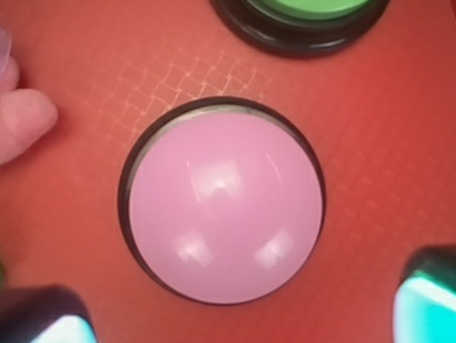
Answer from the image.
Relative to the camera, the pink button at pixel (223, 199) sits at a depth of 15 centimeters.
A gripper closing on the pink button at pixel (223, 199) needs an opening of about 7 centimeters.
